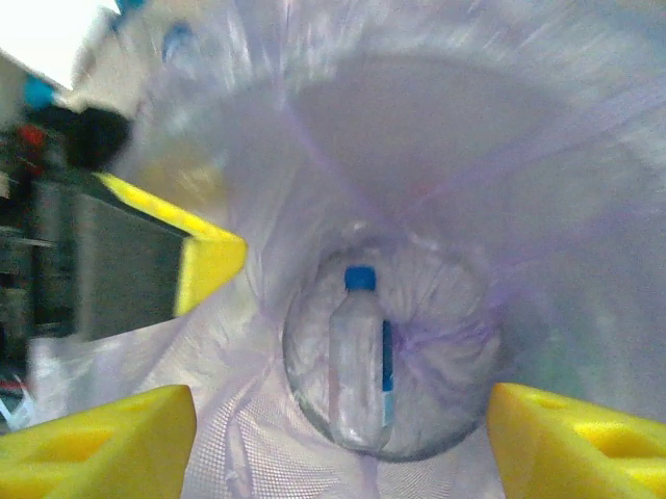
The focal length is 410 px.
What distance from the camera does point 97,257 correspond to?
0.443 ft

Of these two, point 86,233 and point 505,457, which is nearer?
point 505,457

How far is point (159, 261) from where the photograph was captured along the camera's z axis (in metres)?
0.14

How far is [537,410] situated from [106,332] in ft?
0.47

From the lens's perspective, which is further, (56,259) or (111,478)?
(56,259)

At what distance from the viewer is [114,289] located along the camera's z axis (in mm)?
142

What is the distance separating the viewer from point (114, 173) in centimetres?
21.7

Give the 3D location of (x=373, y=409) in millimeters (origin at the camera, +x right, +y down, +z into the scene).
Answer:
(35, 142, 370)

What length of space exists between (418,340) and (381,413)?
74mm

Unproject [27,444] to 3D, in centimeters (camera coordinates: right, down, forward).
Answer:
(-5.0, 3.1, 6.6)

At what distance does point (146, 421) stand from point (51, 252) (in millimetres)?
93

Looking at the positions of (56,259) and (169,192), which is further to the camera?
(169,192)

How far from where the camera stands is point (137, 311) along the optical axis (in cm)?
14.9

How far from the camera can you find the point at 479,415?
0.36 meters

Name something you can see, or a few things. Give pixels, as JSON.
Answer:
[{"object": "blue-cap bottle", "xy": [361, 359]}]

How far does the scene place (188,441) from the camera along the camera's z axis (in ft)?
0.30

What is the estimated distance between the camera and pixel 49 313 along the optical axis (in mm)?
149

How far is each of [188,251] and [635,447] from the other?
13.3 cm
